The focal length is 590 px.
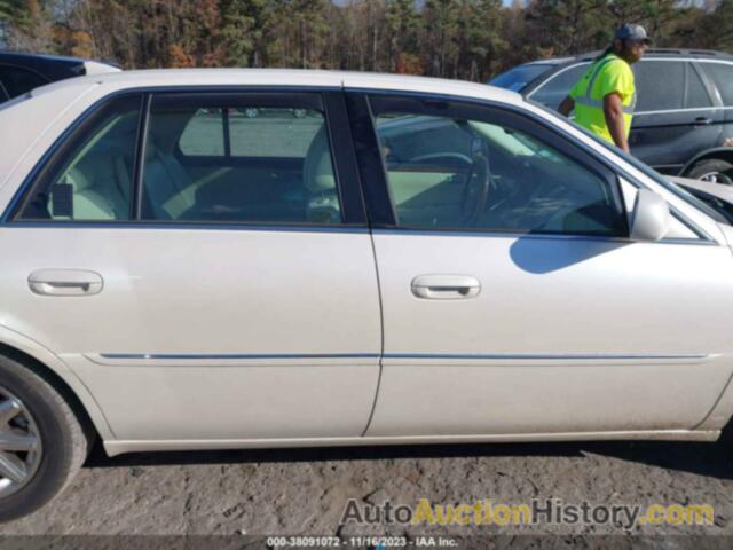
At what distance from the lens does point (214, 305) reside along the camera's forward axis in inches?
84.7

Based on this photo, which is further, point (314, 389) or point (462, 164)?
point (462, 164)

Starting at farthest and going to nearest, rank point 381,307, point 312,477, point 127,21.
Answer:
point 127,21 > point 312,477 > point 381,307

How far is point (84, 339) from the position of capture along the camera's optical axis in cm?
215

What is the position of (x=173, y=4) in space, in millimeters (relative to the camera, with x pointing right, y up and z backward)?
(-13138, 18440, -40125)

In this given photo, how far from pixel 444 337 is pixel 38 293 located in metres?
1.48

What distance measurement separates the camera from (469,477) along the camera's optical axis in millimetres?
2643

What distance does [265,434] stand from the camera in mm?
2387

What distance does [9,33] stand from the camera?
3612cm

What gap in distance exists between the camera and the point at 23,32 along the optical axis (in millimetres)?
36406

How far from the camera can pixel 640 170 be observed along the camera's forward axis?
2.42 metres

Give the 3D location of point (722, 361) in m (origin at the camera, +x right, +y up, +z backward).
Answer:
(1.42, -0.34, -2.35)

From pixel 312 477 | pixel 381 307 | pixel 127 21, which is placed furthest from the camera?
pixel 127 21

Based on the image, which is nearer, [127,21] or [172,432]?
[172,432]

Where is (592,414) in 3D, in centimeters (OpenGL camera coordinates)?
(93, -57, -242)

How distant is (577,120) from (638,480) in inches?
121

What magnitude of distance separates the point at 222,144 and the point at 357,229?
1.10 meters

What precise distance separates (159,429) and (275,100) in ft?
4.54

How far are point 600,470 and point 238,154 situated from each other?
2342 mm

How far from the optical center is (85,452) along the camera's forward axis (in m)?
2.37

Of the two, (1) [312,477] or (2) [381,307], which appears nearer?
(2) [381,307]

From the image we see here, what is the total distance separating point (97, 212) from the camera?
226 cm

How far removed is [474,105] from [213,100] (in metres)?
1.05
